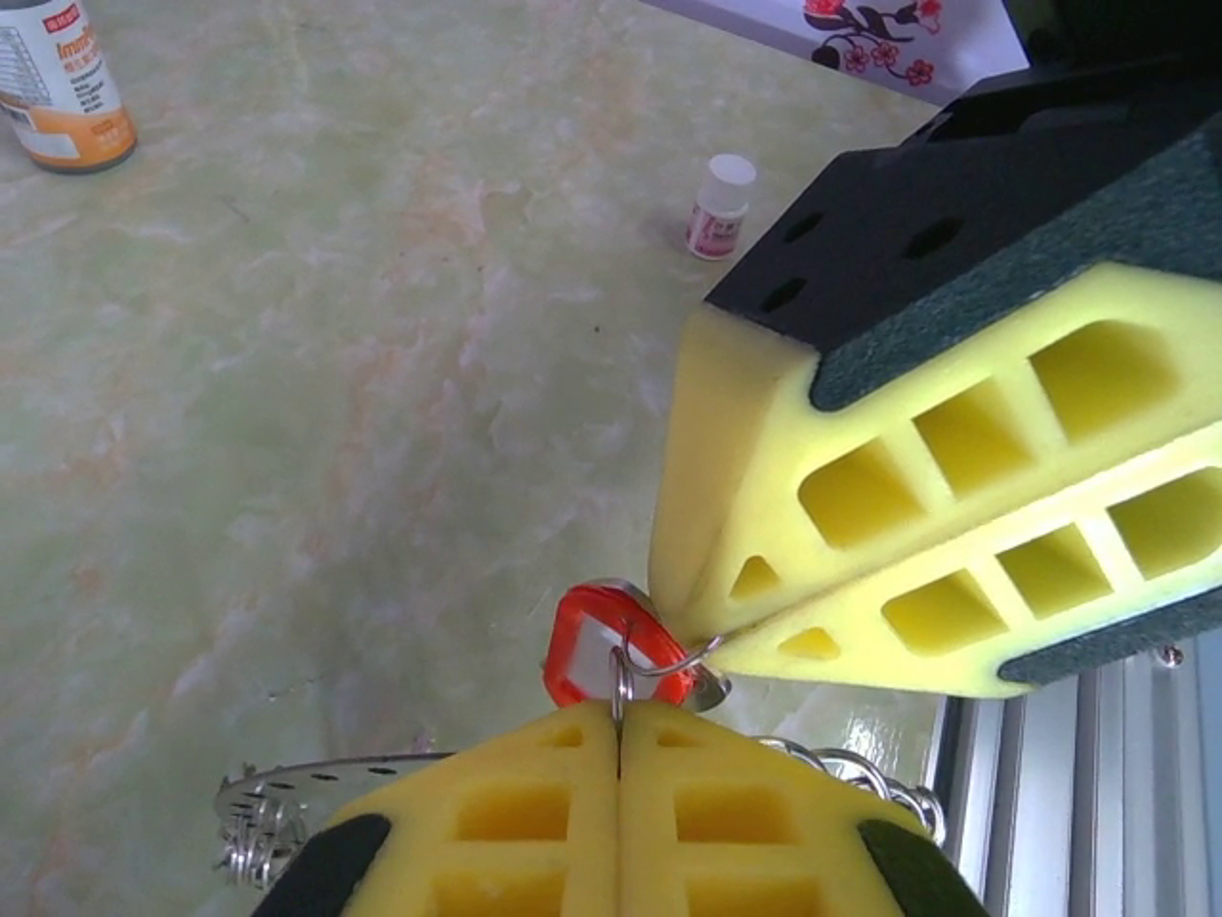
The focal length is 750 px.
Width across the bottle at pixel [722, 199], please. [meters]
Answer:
0.026
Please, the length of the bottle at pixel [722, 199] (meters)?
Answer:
0.057
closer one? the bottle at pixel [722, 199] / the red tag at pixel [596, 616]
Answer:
red tag
